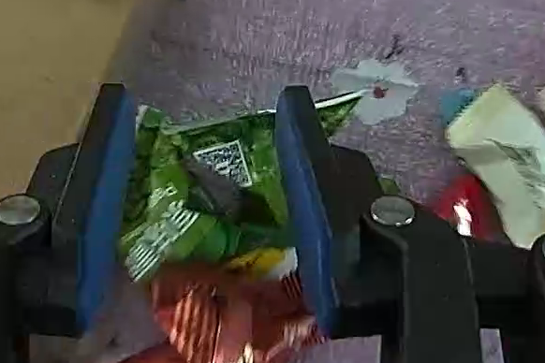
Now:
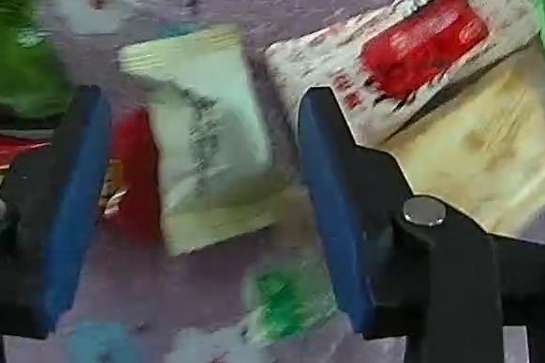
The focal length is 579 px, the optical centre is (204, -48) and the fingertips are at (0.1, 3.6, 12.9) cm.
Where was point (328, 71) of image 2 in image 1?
out of view
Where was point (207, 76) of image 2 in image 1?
[512, 129]
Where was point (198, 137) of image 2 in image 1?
[528, 180]
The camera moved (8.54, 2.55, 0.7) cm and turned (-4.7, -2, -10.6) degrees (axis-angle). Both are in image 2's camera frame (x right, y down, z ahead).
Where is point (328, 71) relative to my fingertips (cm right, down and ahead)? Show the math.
In image 1: out of view, so can't triangulate
Depth by eye: about 13.7 cm
Right of the camera = (x - centre x) * depth / focal length = (328 - 204) * 13.7 / 579 = 2.9 cm
Down from the camera = (y - centre y) * depth / focal length = (71 - (-48)) * 13.7 / 579 = 2.8 cm
From the fingertips = (right, down, depth) - fingertips = (2.9, 2.8, 13.7) - (0.1, 3.6, 12.9) = (2.8, -0.8, 0.8) cm
Is that point where the fingertips would close? maybe
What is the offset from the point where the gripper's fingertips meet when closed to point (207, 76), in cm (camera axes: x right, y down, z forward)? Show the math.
In image 1: (512, 129)
Lens distortion: too large to triangulate
Depth by eye: about 14.0 cm
Right of the camera = (x - centre x) * depth / focal length = (207 - 204) * 14.0 / 579 = 0.1 cm
Down from the camera = (y - centre y) * depth / focal length = (76 - (-48)) * 14.0 / 579 = 3.0 cm
From the fingertips = (right, down, depth) - fingertips = (0.1, 3.0, 14.0) - (0.1, 3.6, 12.9) = (0.0, -0.6, 1.1) cm
Is that point where the fingertips would close? maybe
